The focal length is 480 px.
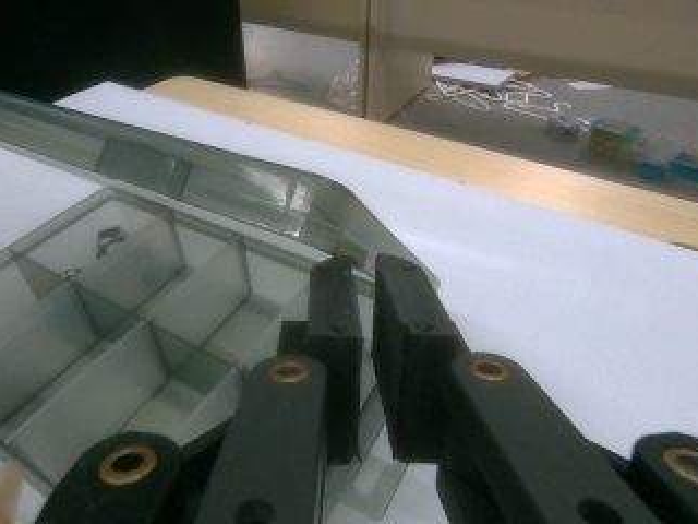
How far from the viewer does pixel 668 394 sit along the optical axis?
0.22 metres

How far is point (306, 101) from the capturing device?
2005mm

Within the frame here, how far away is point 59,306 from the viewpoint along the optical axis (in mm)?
203

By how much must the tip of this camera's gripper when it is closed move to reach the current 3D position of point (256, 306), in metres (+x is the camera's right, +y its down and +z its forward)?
(-0.051, 0.017, 0.135)

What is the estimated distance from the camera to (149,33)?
1041 millimetres

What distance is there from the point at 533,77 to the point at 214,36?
1.61m

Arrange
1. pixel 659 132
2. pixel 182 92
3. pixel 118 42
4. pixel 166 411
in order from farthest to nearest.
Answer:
1. pixel 659 132
2. pixel 118 42
3. pixel 182 92
4. pixel 166 411

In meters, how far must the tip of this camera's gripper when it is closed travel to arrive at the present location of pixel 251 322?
0.14

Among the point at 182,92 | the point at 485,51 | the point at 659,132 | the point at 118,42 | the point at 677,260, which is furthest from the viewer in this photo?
the point at 659,132

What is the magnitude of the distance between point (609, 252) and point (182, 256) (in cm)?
25.0

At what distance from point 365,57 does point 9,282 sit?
1.62m

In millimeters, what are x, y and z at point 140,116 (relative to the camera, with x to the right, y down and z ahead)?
(-192, -133, 423)

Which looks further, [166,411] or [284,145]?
[284,145]

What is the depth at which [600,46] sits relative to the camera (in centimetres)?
134.9

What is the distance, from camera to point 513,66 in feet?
4.85

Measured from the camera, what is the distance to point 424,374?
0.07 metres

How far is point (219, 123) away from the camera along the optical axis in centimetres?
41.8

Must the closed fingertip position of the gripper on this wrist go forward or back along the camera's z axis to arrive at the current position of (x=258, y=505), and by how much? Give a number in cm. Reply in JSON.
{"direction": "back", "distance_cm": 6.8}

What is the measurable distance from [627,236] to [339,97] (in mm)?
1877

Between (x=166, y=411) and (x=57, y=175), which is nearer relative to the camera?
(x=166, y=411)

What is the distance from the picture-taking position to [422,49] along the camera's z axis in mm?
1572

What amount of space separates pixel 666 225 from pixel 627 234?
70 mm

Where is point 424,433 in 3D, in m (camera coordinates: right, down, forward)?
(0.012, 0.027, 0.076)

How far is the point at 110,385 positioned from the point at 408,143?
0.33 metres

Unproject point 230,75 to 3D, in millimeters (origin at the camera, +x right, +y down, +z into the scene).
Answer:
(-341, -532, 1332)

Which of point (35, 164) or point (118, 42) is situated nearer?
point (35, 164)

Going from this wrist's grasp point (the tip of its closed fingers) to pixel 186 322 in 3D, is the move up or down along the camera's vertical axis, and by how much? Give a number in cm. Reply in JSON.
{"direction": "down", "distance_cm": 2.1}
